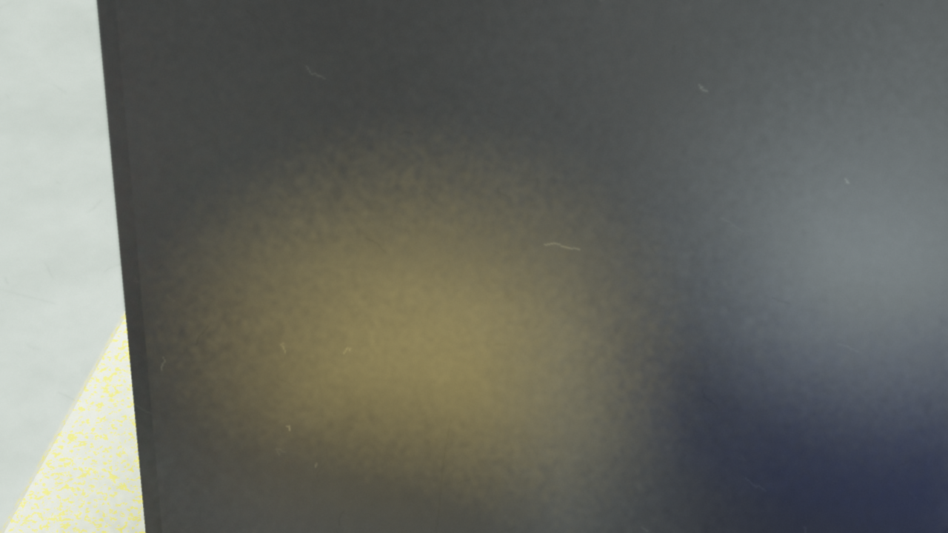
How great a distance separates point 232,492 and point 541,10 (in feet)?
0.374

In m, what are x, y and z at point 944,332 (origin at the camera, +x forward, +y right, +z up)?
(0.481, 0.062, -0.009)

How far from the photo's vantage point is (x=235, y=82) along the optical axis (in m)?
0.505

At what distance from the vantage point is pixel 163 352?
0.543 meters

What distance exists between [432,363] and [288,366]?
0.024 meters

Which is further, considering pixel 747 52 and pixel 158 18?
pixel 158 18

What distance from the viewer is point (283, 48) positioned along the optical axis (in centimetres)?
49.7

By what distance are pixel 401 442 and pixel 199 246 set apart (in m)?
0.041

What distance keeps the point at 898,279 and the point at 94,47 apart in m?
2.084

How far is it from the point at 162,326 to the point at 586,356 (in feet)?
0.226

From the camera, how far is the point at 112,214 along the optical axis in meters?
2.385

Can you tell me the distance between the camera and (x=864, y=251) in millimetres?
478

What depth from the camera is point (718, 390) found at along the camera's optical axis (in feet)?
1.651

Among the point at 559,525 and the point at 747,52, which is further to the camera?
the point at 559,525

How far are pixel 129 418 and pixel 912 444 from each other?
1.290 feet

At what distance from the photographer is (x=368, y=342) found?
0.525m

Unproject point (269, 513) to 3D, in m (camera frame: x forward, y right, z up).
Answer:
(0.555, -0.031, -0.038)

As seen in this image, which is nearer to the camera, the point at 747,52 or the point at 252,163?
the point at 747,52

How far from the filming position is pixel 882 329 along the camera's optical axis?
0.485m

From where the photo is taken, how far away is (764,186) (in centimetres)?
47.8

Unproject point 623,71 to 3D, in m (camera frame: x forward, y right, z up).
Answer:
(0.476, 0.020, 0.025)
